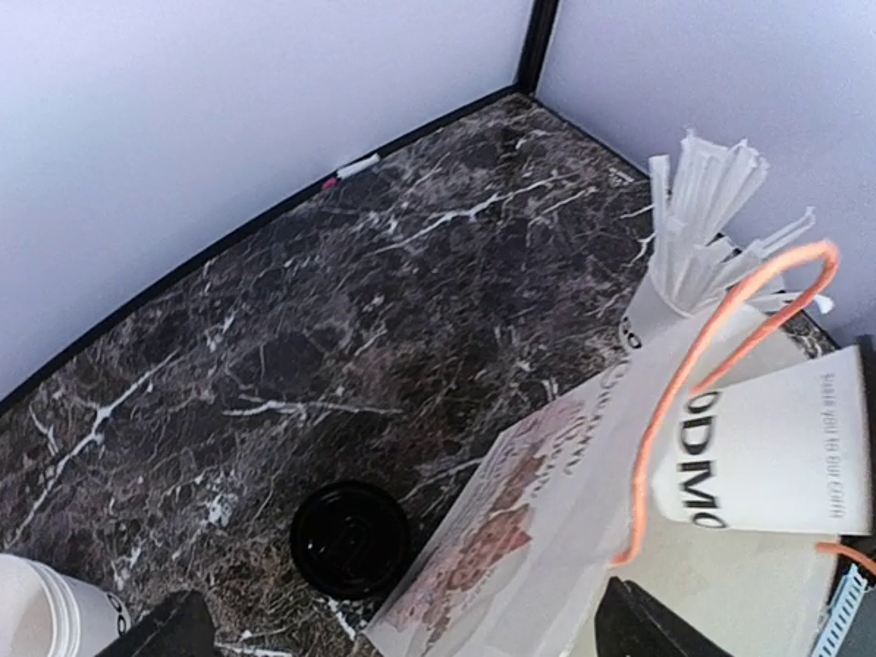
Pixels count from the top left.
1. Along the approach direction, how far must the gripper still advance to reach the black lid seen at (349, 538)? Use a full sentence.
The fingertips would come level with the black lid seen at (349, 538) after a forward move of 21 centimeters.
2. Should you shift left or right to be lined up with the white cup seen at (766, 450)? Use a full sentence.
Relative to my fingers, the white cup seen at (766, 450) is on my right.
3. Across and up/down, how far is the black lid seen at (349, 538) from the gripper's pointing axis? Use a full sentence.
The sideways and vertical offset from the gripper's axis to the black lid seen at (349, 538) is 4 centimeters left and 19 centimeters down.
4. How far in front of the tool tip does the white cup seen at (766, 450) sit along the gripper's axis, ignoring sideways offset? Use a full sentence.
The approach-axis offset between the TCP and the white cup seen at (766, 450) is 7 centimeters.
